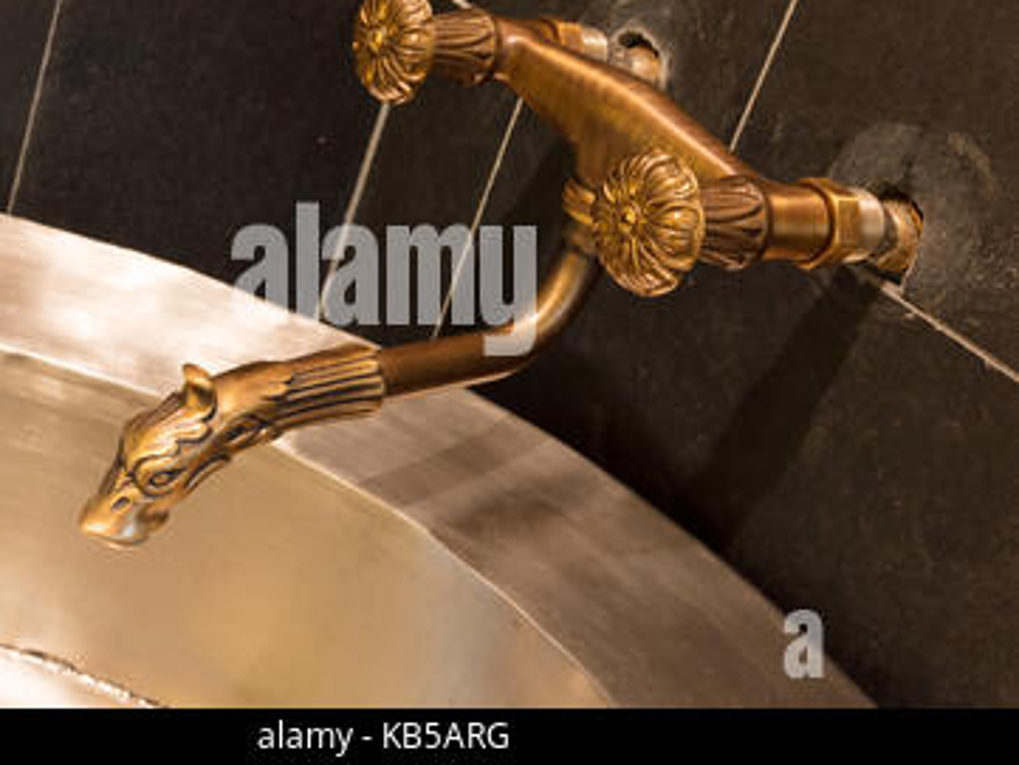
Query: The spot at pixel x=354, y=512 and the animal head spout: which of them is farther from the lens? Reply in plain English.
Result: Measured from the camera, the farther of the spot at pixel x=354, y=512 and the animal head spout is the spot at pixel x=354, y=512.
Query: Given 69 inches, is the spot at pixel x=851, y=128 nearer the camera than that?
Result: yes
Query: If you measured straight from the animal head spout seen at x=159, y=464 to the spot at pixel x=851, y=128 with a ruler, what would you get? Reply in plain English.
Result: The 3D distance between the animal head spout seen at x=159, y=464 and the spot at pixel x=851, y=128 comes to 10.3 inches.
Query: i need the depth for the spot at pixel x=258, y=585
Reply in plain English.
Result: The spot at pixel x=258, y=585 has a depth from the camera of 30.7 inches.
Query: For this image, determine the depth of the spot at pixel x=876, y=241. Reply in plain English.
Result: The range from the camera to the spot at pixel x=876, y=241 is 28.3 inches.
